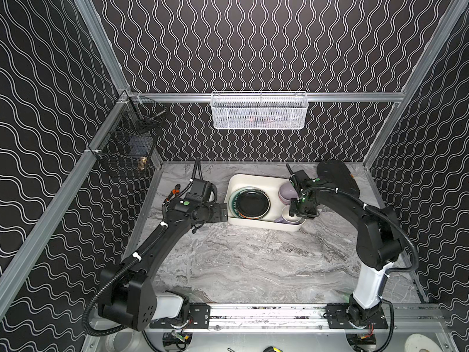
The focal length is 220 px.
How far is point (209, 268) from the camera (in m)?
0.870
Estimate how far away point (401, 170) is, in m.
0.972
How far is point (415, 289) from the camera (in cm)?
82.1
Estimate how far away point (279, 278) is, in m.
0.845
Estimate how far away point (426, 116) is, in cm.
84.1
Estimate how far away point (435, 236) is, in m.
0.785
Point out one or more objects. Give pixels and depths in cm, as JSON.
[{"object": "white wire mesh basket", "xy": [286, 112], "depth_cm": 96.3}, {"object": "black zipper case", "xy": [341, 171], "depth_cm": 111.0}]
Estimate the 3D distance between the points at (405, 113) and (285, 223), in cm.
71.8
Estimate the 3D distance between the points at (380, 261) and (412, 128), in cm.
68.7
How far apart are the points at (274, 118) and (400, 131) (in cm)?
58.0
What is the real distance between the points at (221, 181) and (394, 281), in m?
0.862
